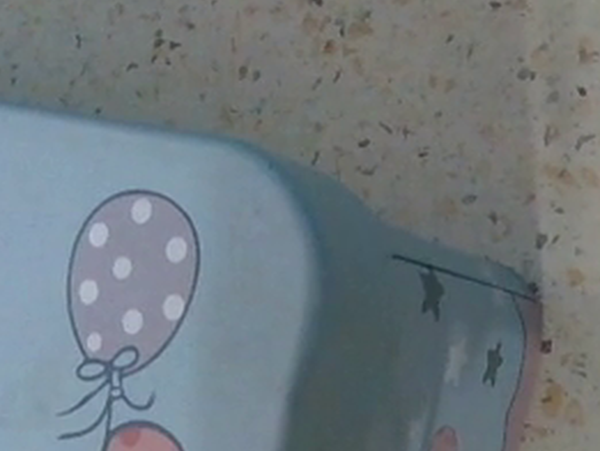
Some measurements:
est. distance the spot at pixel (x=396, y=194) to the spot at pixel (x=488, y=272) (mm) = 41
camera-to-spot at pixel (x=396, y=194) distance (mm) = 159
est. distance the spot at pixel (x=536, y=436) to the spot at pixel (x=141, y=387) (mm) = 79
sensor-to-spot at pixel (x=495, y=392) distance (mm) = 124
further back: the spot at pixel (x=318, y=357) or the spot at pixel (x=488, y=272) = spot at pixel (x=488, y=272)
